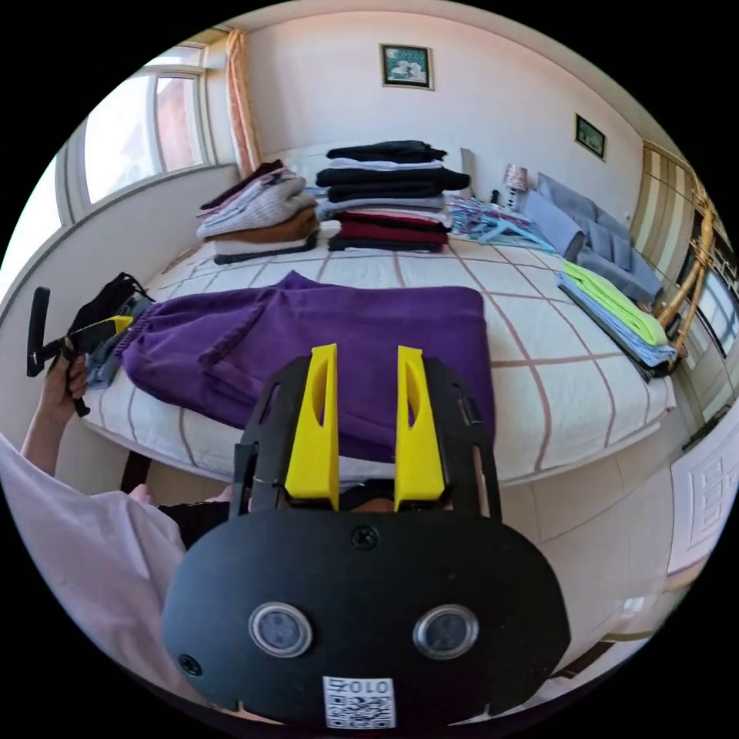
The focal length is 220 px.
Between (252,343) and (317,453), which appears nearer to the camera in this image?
(317,453)

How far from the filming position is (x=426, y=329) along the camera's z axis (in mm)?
273

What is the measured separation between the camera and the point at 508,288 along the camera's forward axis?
423 millimetres

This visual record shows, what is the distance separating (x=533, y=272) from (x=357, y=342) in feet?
1.97

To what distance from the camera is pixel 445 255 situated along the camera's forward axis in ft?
1.72

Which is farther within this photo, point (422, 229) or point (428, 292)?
point (422, 229)

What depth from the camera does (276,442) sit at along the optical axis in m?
0.07

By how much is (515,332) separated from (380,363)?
0.848ft

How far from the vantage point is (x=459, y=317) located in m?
0.26

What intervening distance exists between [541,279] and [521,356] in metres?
0.40

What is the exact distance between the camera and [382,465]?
25.2 centimetres

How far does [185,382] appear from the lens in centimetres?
23.9

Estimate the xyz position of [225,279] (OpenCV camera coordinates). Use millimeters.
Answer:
(-418, -283, 503)

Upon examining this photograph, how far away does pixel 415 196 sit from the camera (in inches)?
15.49

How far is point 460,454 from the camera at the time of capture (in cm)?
6.9

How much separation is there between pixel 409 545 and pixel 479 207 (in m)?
1.16

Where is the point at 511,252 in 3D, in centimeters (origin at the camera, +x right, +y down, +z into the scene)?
(49.0, -44.0, 58.6)

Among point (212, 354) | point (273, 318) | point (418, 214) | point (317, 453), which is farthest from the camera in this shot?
point (418, 214)

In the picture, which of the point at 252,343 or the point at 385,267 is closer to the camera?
the point at 252,343

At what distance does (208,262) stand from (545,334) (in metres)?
1.05

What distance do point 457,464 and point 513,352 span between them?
12.39 inches

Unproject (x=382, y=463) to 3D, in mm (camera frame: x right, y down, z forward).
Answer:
(15, 103, 251)

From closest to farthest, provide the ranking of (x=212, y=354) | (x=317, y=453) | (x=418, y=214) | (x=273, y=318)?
(x=317, y=453), (x=212, y=354), (x=273, y=318), (x=418, y=214)
